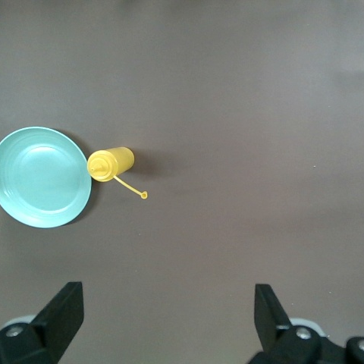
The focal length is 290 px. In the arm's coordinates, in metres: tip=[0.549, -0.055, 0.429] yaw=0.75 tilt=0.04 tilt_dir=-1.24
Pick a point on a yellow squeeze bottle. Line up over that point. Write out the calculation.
Yellow squeeze bottle: at (109, 164)
Going straight down, the gripper lands at: (186, 181)
Gap right in the picture ≈ -0.110 m
Gap up in the picture ≈ 0.048 m
Picture right, in the arm's axes = (cos(yaw), sin(yaw)) = (cos(0.75), sin(0.75)) = (0.732, 0.682)
Picture up, in the arm's axes = (-sin(yaw), cos(yaw)) = (-0.682, 0.732)
Move = gap right × picture right + gap up × picture up = -0.110 × (0.732, 0.682) + 0.048 × (-0.682, 0.732) = (-0.113, -0.040) m
New position = tip + move = (0.549, -0.055) + (-0.113, -0.040) = (0.436, -0.095) m
Distance to move = √((-0.113)² + (-0.040)²) = 0.120 m
Lined up to begin with (within 0.02 m)? 0.120 ≥ 0.02, so no
